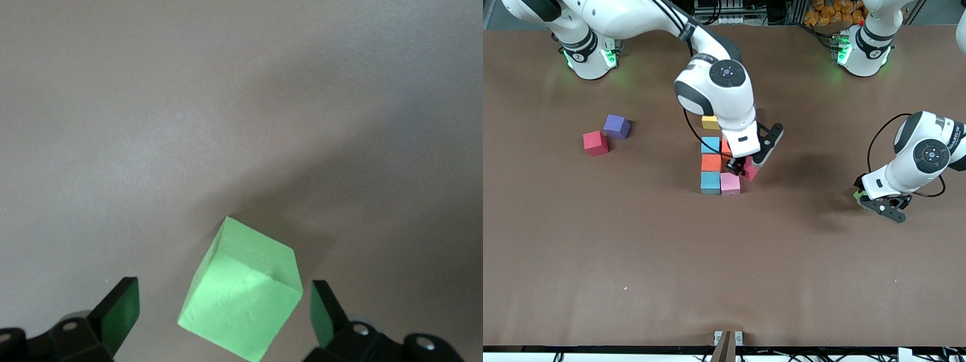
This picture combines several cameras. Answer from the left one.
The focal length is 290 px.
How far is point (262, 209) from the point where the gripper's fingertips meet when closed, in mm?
81

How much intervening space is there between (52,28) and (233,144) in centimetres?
15.5

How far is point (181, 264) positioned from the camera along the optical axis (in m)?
0.24

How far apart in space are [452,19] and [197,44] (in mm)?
172

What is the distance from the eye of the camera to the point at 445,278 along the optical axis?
23.3cm

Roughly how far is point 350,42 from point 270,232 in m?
0.15

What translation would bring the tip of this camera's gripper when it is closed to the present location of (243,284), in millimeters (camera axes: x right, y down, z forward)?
(10, -1, 13)

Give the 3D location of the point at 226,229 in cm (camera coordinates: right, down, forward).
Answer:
(-1.2, 3.3, 21.0)

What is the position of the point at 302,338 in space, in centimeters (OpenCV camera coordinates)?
(5.1, 13.5, 25.3)

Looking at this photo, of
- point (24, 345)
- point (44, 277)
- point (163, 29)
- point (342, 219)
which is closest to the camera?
point (24, 345)

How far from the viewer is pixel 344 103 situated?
208 mm

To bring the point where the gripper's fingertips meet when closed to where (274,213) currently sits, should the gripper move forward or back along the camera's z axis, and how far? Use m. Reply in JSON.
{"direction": "forward", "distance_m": 0.065}

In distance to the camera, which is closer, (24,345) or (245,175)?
(24,345)

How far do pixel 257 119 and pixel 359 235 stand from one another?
0.12 metres

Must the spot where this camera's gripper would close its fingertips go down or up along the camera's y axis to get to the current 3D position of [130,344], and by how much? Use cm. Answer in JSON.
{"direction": "down", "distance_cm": 8.5}

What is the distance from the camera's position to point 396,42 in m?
0.20

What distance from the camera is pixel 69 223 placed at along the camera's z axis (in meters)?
0.24

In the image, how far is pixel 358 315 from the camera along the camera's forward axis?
0.24m

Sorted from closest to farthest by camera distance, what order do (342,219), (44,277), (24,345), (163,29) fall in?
(24,345) → (163,29) → (342,219) → (44,277)

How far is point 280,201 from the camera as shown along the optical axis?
22.7 cm

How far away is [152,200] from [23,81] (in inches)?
5.15

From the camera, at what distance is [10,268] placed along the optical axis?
254mm

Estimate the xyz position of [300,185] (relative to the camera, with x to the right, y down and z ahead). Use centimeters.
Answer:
(4.3, 0.1, 22.3)

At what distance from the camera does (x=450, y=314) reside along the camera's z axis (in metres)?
0.24

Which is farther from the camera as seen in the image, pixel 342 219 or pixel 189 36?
pixel 342 219

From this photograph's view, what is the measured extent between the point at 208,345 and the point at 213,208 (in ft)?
0.42

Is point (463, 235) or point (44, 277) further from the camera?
point (44, 277)
